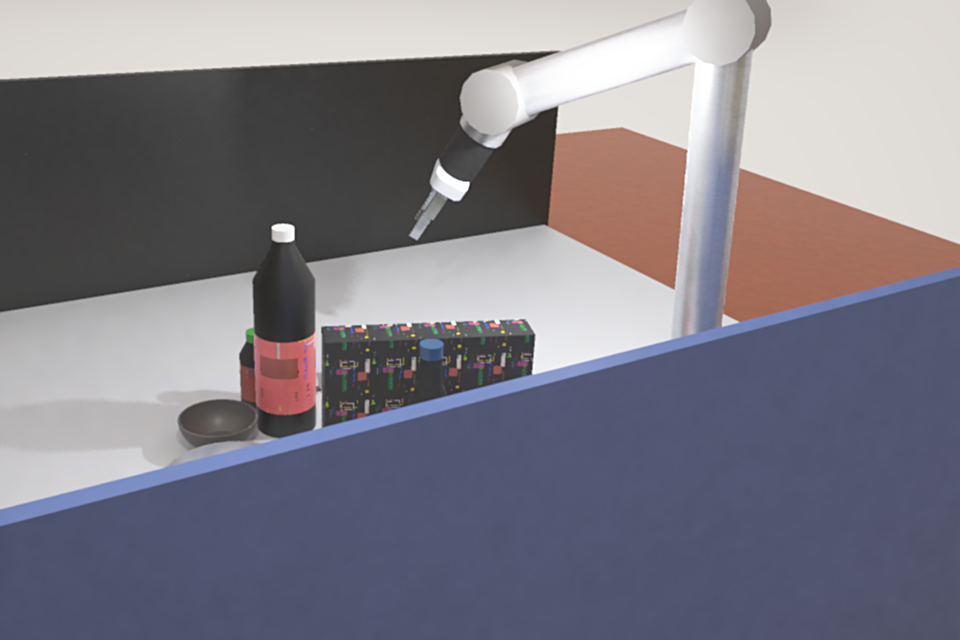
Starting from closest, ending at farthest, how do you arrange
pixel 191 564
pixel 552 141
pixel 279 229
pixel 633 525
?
pixel 191 564
pixel 633 525
pixel 279 229
pixel 552 141

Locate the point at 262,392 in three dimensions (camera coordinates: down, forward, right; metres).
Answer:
(0.105, 1.502, -0.315)

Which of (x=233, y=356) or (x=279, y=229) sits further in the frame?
(x=233, y=356)

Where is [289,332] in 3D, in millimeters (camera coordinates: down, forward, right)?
(18, 1455, -267)

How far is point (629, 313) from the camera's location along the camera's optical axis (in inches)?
79.88

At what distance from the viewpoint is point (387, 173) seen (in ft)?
7.237

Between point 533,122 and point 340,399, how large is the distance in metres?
1.141

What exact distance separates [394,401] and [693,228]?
494mm

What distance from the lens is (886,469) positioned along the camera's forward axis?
1.313m

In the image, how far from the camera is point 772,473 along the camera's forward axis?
3.841ft

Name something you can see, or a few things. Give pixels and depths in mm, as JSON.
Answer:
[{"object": "bowl", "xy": [217, 422], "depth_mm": 1526}]

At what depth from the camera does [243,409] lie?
1.523m

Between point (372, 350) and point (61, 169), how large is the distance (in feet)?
2.599

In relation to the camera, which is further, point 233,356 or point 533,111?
point 233,356

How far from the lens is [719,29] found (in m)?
1.365

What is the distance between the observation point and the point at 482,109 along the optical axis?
1551 mm

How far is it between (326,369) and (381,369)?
0.075 meters

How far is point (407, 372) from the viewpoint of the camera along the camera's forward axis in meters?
1.433
